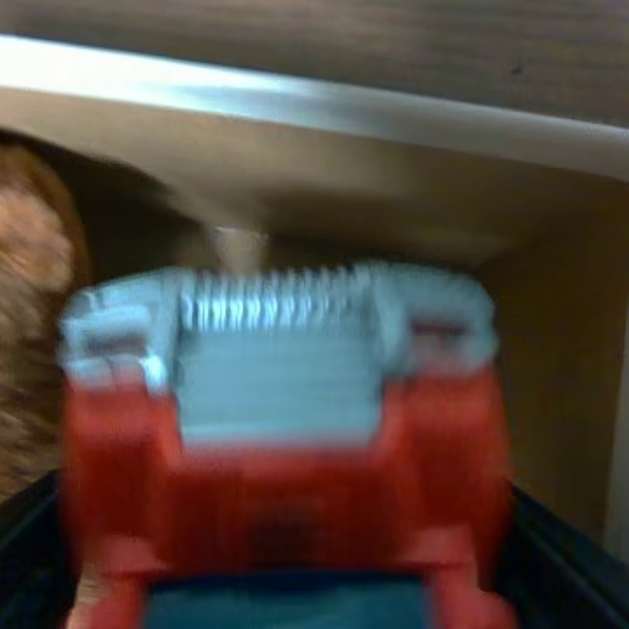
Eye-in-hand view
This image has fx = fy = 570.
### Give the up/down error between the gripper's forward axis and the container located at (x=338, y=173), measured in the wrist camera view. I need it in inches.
up: 2.0 inches

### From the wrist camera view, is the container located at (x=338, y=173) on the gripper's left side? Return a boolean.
false

